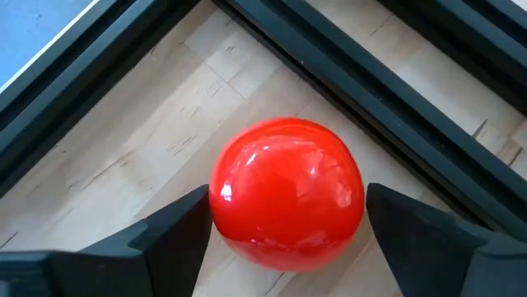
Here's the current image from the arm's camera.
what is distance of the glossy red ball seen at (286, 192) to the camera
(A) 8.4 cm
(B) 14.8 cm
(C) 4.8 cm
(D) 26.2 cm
A
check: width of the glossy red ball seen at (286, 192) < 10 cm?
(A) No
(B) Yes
B
